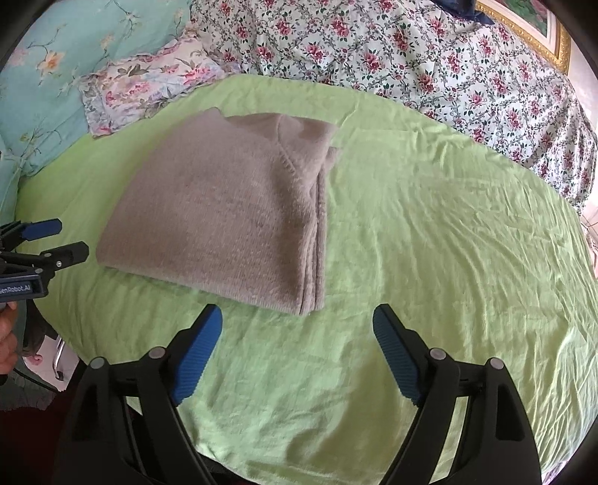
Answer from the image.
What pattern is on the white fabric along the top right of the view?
It has a pattern of red or pink flowers with dark stems and leaves.
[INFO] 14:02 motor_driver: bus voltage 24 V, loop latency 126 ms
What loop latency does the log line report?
The log line reports a loop latency of 126 ms.
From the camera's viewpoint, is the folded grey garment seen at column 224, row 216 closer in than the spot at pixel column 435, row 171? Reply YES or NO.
YES
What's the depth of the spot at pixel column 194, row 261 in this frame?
It's 0.172 meters away.
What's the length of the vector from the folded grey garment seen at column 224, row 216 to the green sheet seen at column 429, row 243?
Around 0.231 meters.
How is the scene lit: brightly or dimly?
Brightly lit
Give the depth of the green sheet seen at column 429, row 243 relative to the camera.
0.245 meters, roughly.
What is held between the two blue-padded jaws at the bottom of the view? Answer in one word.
Nothing
